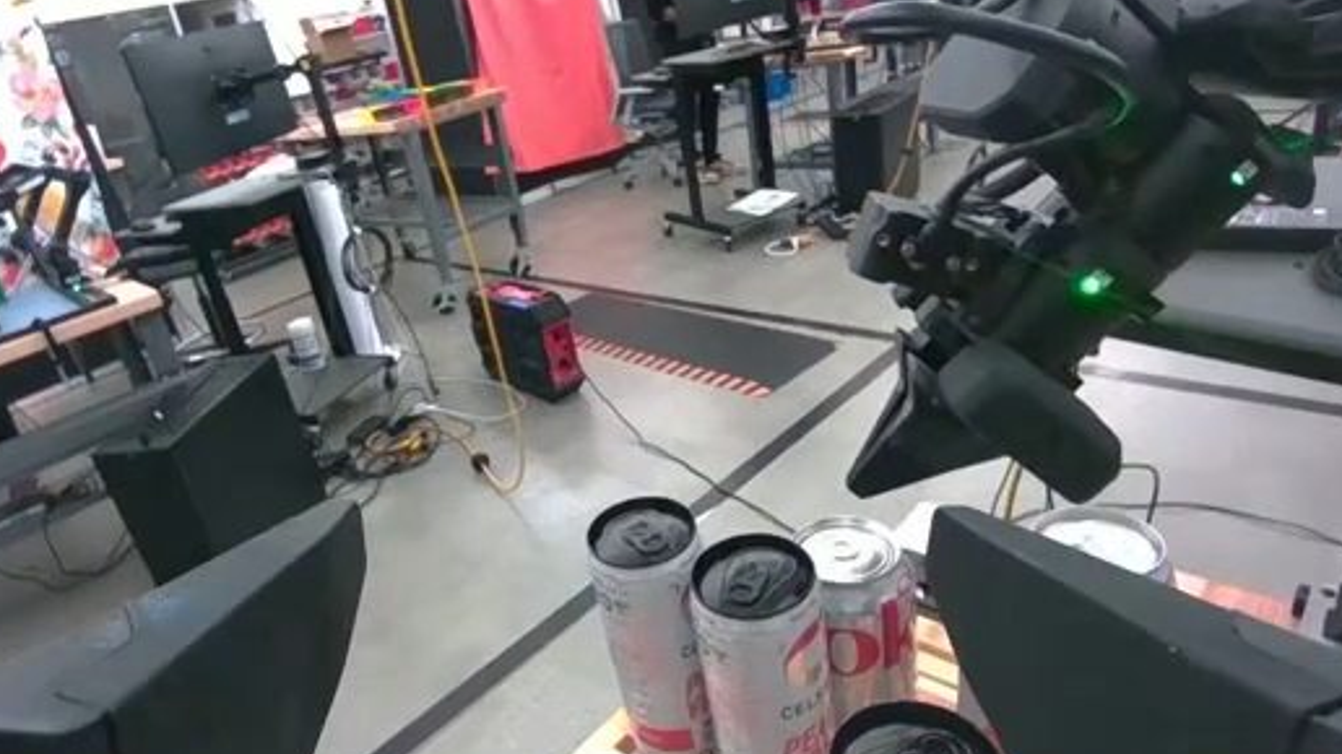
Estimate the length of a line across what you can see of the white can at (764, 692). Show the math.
Real span ≈ 5.0 cm
Edge pixels: (711, 699), (825, 685)
Span in pixels = √((825 − 711)² + (699 − 685)²) = 115 px
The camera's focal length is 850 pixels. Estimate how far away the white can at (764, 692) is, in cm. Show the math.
Distance = focal length × real span / span in pixels = 850 × 5.0 / 115 = 37.0 cm
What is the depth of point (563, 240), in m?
5.114
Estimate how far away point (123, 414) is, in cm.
240.7
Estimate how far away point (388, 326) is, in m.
4.064
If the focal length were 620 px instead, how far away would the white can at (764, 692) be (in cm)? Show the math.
Distance = focal length × real span / span in pixels = 620 × 5.0 / 115 = 27.0 cm
